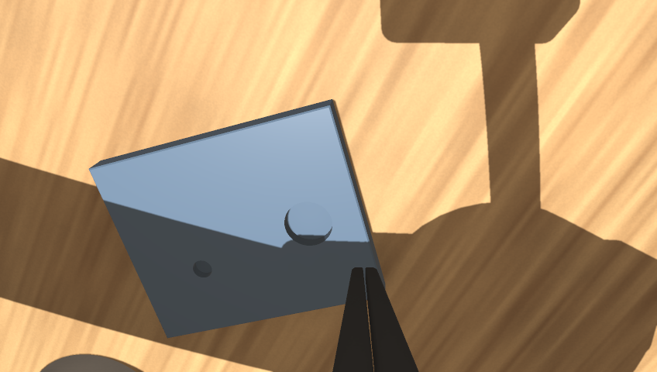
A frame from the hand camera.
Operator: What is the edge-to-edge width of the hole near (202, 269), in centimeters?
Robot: 0.7cm
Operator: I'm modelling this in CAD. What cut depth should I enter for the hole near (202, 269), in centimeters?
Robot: 0.3cm
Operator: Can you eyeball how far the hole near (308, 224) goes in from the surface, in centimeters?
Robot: 0.5cm
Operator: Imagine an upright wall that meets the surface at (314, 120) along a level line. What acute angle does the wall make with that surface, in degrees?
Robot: 90 deg
